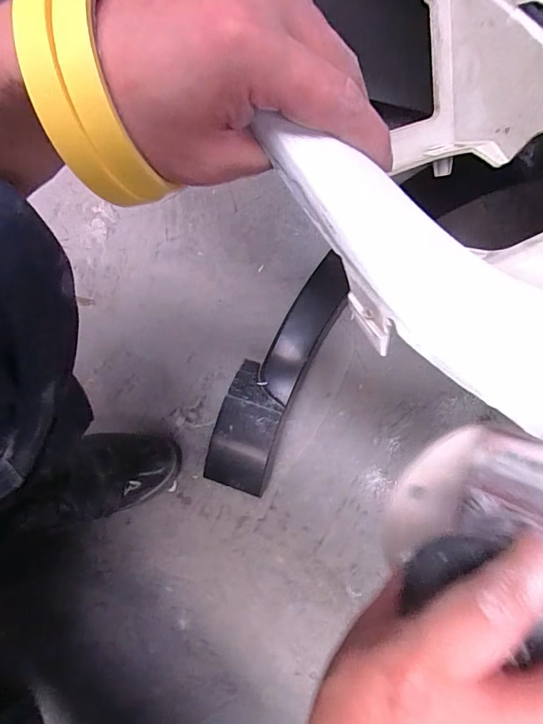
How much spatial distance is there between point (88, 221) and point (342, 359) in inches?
16.60

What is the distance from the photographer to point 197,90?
15.7 cm

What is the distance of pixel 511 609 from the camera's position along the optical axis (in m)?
0.128

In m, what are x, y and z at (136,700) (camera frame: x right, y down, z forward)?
(-0.156, 0.392, 0.489)

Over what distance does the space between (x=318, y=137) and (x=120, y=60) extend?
0.078 metres

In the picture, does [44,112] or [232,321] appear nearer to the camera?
[44,112]

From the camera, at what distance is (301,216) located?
1.922ft

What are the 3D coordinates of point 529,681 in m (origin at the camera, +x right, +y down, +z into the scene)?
(0.080, 0.099, 0.129)

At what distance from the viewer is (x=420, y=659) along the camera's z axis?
137mm

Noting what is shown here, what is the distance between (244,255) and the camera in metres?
0.580

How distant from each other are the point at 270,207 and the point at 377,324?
465 millimetres

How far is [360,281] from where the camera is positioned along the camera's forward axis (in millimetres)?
178

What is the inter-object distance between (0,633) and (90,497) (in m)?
0.211

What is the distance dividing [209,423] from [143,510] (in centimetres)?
13.5

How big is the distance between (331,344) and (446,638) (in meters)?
0.416

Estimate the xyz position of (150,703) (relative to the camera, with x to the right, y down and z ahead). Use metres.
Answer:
(-0.139, 0.393, 0.485)

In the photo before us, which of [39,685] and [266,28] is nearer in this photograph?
[266,28]

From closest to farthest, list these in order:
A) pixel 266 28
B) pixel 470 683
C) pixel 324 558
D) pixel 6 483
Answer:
pixel 470 683, pixel 266 28, pixel 6 483, pixel 324 558

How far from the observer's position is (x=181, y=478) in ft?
1.717

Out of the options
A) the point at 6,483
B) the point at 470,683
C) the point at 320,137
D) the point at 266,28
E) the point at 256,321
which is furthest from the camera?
the point at 256,321

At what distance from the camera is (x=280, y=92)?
0.163 m

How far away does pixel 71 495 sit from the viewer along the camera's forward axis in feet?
1.600

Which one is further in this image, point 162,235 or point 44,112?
point 162,235
